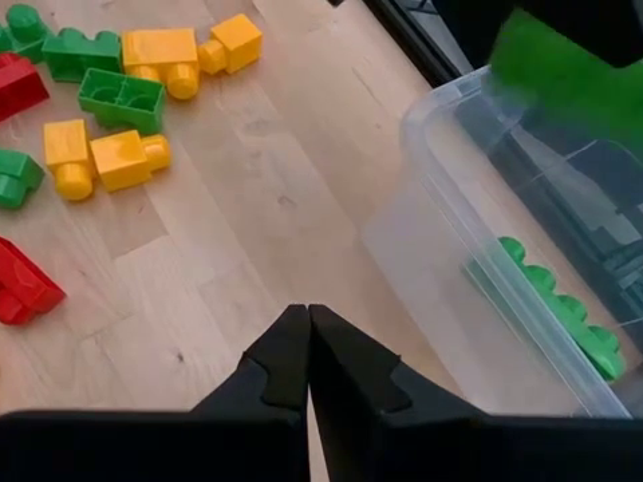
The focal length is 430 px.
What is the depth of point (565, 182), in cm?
34.3
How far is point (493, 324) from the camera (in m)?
0.26
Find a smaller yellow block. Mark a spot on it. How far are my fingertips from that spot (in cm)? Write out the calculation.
Where the fingertips would meet: at (310, 317), depth ≈ 10.9 cm
Smaller yellow block: at (68, 161), depth ≈ 32.6 cm
Forward = object depth − fingertip depth = 32.6 − 10.9 = 21.7 cm
Right of the fingertips ≈ -16.2 cm
Down from the fingertips ≈ -8.1 cm
Straight-line distance = √(forward² + right² + down²) = √(21.7² + (-16.2)² + (-8.1)²) = 28.3 cm
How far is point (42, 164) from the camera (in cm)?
35.7
